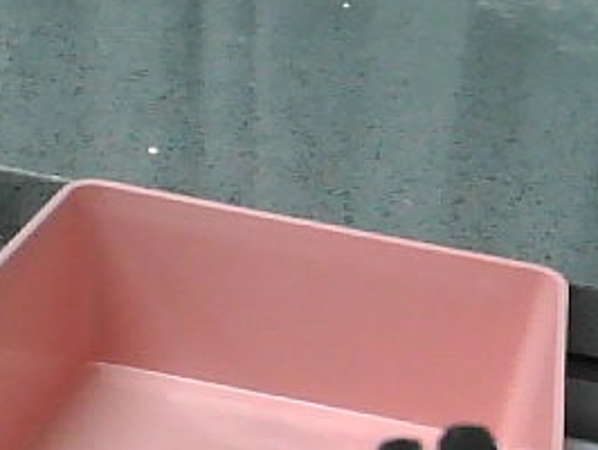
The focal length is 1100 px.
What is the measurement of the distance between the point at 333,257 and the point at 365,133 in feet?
0.49

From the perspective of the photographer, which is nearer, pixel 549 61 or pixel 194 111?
pixel 194 111

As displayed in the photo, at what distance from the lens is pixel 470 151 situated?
65.1 cm

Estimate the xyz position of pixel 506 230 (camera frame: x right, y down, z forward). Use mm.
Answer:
(108, 3, 566)

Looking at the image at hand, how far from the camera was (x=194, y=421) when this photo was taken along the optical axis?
54.5cm

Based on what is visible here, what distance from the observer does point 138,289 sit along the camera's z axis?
0.56m

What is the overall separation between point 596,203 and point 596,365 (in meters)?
0.10

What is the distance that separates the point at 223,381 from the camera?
0.57 m

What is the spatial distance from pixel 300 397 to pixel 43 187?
0.534ft

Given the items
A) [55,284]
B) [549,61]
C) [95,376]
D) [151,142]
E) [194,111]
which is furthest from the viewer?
[549,61]

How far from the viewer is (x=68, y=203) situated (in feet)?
1.74

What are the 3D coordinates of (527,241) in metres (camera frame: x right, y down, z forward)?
(0.117, 0.009, 0.558)

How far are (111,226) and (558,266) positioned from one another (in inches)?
8.57

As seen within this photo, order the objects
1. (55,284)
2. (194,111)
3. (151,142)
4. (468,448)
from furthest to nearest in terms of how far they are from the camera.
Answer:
1. (194,111)
2. (151,142)
3. (55,284)
4. (468,448)

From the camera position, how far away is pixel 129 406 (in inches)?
21.67

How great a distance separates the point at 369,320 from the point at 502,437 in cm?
9.1

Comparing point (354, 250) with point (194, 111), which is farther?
point (194, 111)

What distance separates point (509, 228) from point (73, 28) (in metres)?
0.33

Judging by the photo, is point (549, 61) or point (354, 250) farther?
point (549, 61)

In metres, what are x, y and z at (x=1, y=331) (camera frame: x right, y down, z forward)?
(-0.122, 0.044, 0.477)

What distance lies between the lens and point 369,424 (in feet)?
1.83

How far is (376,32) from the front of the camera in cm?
81.8

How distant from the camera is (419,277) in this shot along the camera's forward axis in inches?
20.56
